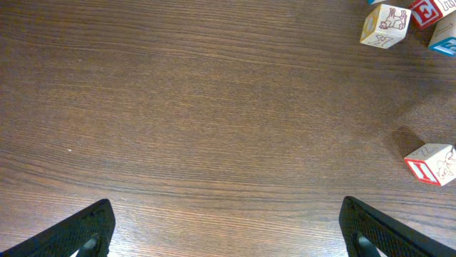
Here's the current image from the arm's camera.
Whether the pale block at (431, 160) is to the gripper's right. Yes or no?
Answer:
Yes.
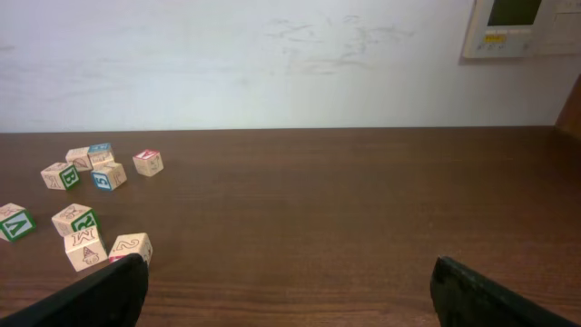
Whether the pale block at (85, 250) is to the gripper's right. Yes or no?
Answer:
No.
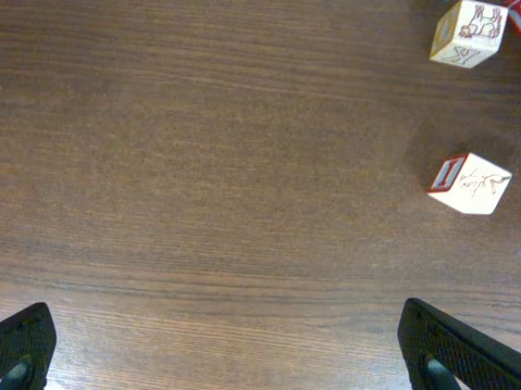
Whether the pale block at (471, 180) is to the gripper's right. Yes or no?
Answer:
Yes.
